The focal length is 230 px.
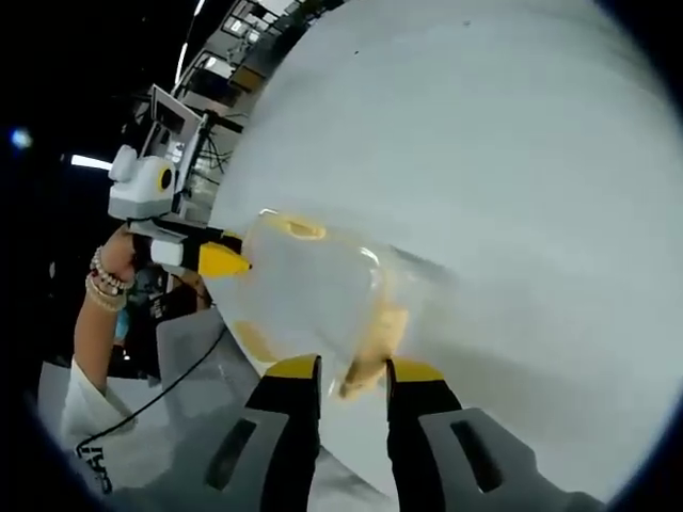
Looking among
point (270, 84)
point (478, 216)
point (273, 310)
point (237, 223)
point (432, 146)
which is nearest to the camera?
point (478, 216)

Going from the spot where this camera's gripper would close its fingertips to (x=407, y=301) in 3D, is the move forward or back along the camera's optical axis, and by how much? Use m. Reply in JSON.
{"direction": "forward", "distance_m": 0.050}

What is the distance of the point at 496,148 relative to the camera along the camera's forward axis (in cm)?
14.1

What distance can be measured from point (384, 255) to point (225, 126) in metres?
0.937

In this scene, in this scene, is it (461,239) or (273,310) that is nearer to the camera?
(461,239)

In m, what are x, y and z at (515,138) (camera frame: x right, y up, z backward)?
(0.138, 0.101, -0.129)

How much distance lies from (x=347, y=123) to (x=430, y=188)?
0.542ft

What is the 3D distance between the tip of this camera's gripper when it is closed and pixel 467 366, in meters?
0.079

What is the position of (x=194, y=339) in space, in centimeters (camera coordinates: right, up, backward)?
(-33.1, -17.2, -37.8)

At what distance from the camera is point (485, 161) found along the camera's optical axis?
0.485 ft

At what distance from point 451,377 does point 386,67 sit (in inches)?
14.94

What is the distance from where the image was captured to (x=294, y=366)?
94 mm

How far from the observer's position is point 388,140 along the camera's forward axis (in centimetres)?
21.5

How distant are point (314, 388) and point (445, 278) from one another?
12.4 cm

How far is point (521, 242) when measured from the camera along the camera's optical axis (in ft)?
0.410

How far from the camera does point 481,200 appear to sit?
14.8 cm

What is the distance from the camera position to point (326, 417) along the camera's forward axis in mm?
208

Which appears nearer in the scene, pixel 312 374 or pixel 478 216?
pixel 312 374

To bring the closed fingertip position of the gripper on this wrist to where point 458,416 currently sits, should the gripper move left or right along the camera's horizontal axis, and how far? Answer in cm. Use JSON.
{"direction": "right", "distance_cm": 2.3}

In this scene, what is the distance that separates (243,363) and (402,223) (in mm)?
371

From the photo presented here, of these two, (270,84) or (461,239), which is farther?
(270,84)

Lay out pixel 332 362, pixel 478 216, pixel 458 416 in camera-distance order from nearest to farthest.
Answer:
pixel 458 416 < pixel 478 216 < pixel 332 362

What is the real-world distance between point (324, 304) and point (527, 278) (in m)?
0.186

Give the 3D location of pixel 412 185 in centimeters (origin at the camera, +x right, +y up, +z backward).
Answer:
(5.6, 6.7, -19.0)

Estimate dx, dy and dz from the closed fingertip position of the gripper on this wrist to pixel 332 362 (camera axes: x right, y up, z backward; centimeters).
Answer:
(-2.9, -4.9, -8.5)

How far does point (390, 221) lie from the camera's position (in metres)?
0.200

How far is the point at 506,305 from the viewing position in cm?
12.6
